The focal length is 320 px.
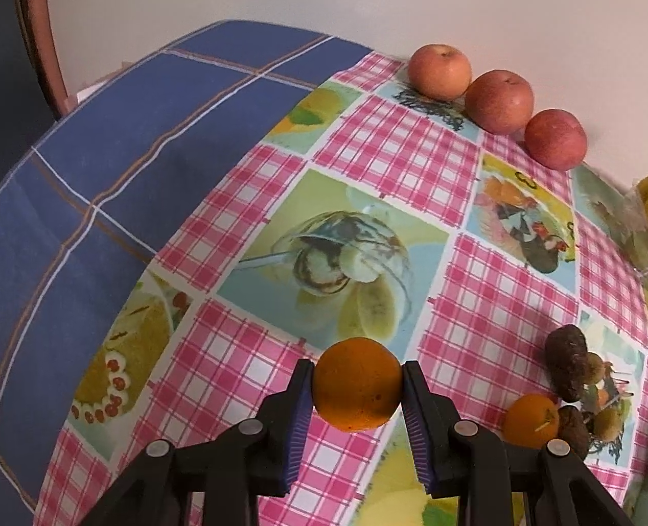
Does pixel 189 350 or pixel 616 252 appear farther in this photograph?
pixel 616 252

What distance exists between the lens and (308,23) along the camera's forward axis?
0.37m

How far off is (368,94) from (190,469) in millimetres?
327

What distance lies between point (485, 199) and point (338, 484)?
0.23 m

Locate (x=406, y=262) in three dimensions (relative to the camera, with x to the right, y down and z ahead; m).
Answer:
(0.053, -0.001, 0.199)

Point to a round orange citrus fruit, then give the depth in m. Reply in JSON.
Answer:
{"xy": [355, 384], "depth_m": 0.099}

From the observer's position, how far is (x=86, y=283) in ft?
0.56

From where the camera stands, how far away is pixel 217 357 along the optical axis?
0.16m

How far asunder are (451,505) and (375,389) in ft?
0.37

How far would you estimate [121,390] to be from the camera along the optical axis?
143 mm

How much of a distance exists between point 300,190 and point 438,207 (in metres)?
0.10

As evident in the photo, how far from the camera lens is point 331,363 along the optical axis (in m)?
0.10

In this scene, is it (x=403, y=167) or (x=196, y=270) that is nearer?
(x=196, y=270)

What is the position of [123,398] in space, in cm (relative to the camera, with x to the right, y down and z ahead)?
(-11.8, 7.4, 14.1)

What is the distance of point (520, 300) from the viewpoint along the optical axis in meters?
0.19

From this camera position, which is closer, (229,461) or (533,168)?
(229,461)

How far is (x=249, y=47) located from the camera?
0.34m

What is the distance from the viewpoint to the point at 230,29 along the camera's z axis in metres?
0.37
